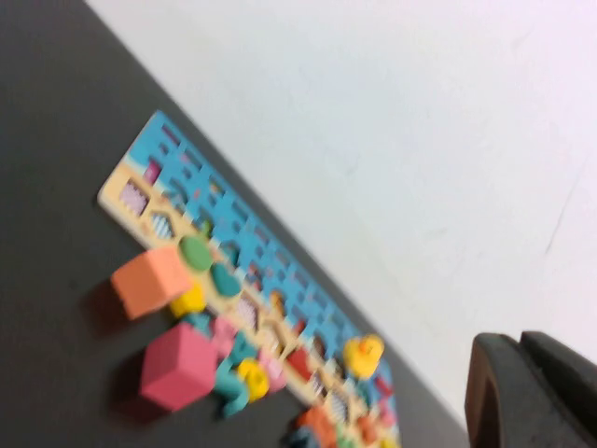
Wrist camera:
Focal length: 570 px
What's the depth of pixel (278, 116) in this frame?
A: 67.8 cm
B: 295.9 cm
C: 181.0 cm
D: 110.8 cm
A
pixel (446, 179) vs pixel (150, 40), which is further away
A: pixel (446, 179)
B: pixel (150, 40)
A
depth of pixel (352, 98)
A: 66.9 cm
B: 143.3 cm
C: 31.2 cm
A
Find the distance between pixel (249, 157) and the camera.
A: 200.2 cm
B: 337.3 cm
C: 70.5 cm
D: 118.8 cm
C
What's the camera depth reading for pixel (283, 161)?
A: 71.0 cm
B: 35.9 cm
A
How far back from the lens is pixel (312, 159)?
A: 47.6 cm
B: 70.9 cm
B
